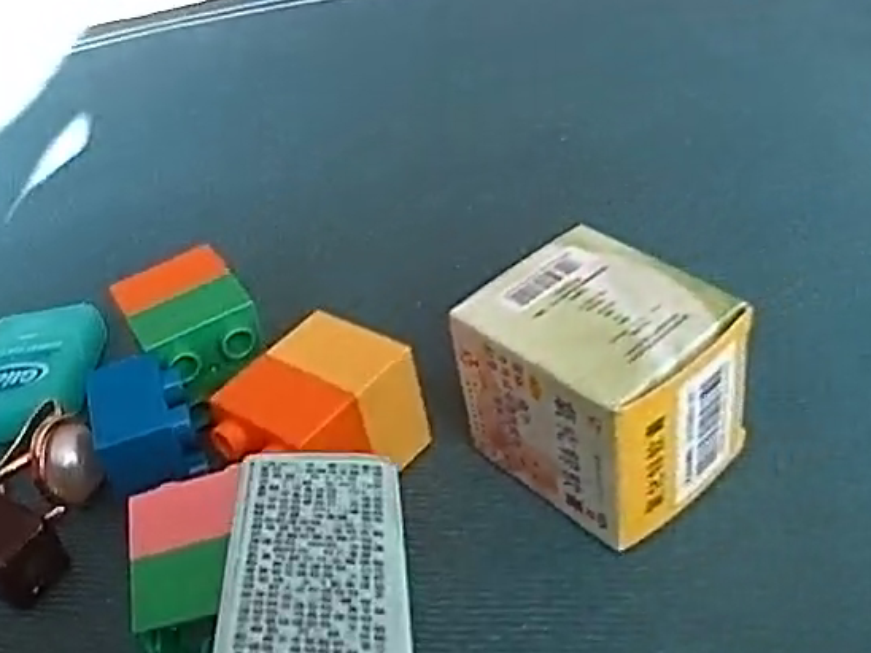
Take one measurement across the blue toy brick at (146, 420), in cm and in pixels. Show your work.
Physical span ≈ 2.4 cm
Edge pixels: (93, 438), (190, 406)
Span in pixels = sqrt((190 - 93)^2 + (438 - 406)^2) = 102 px
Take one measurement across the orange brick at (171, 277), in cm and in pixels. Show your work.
Physical span ≈ 3.2 cm
Edge pixels: (115, 303), (219, 255)
Span in pixels = sqrt((219 - 115)^2 + (303 - 255)^2) = 115 px
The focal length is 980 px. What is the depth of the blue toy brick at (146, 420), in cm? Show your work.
Distance = focal length * physical span / span in pixels = 980 * 2.4 / 102 = 23.1 cm
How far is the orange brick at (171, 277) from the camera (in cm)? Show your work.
Distance = focal length * physical span / span in pixels = 980 * 3.2 / 115 = 27.3 cm
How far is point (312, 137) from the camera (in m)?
0.376
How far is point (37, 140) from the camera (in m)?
0.454
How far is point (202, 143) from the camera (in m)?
0.397
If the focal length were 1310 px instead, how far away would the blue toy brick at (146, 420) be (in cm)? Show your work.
Distance = focal length * physical span / span in pixels = 1310 * 2.4 / 102 = 30.8 cm
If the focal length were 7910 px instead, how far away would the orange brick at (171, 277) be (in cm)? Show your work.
Distance = focal length * physical span / span in pixels = 7910 * 3.2 / 115 = 220.1 cm
